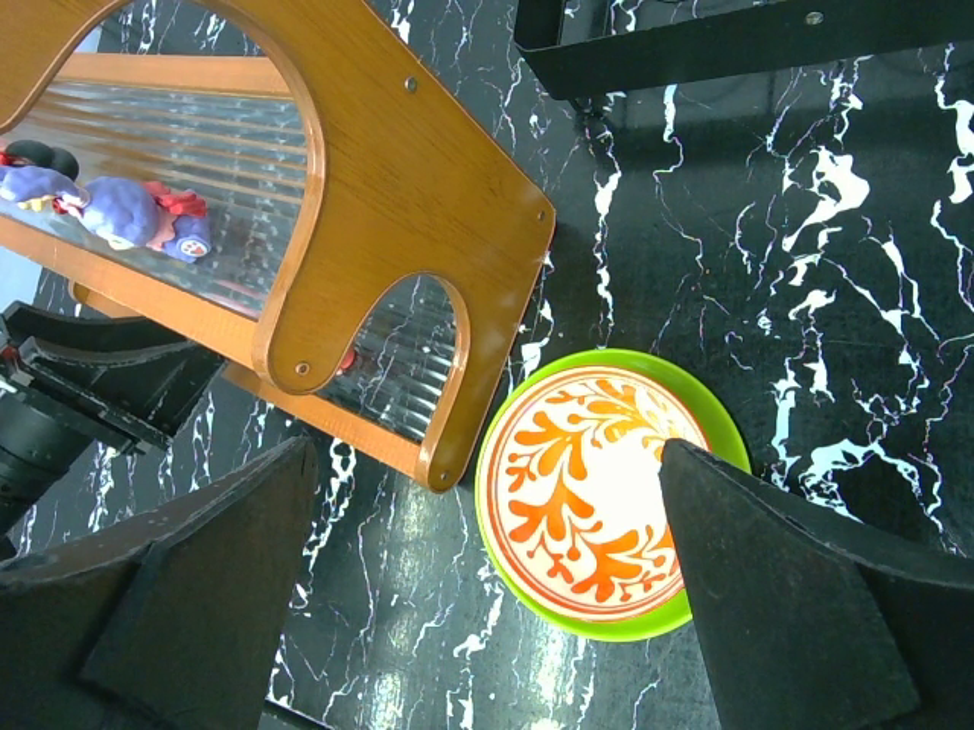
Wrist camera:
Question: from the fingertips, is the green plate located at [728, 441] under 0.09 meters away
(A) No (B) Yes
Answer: (A) No

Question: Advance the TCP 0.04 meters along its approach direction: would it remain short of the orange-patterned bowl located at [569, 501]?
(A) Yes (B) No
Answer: (A) Yes

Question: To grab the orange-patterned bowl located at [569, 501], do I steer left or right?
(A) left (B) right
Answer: (B) right

